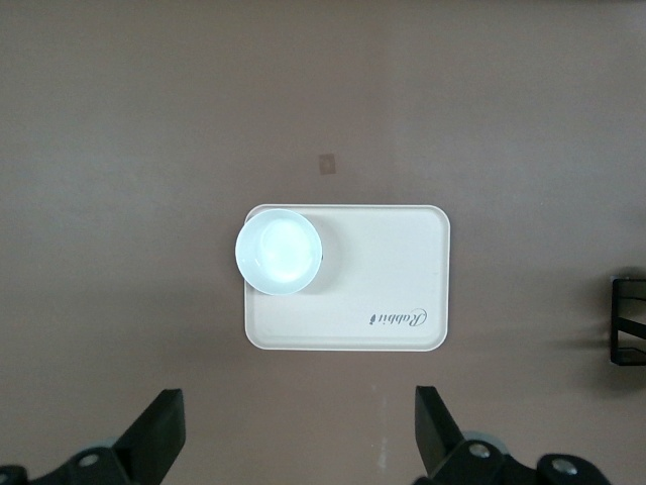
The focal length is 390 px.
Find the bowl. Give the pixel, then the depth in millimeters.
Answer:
(278, 252), 575 millimeters

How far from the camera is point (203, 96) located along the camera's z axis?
58.1 centimetres

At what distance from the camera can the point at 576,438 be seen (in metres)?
0.600

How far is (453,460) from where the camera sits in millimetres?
102

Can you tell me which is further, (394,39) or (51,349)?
(51,349)

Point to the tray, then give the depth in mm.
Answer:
(384, 284), 591 mm

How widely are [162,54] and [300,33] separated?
0.209m

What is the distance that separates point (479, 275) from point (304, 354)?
293mm

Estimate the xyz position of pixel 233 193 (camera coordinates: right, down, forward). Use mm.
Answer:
(-139, -80, 589)

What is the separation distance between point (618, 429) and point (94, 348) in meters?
0.822

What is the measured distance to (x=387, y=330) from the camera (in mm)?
595

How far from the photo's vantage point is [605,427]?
0.598 m

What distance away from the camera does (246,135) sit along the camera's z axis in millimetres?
584

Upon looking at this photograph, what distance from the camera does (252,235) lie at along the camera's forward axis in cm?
55.5

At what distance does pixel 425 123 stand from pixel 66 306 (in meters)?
0.617

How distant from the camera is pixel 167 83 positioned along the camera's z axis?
581 mm

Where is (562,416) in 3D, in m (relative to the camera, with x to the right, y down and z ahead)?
(0.366, 0.262, 0.599)
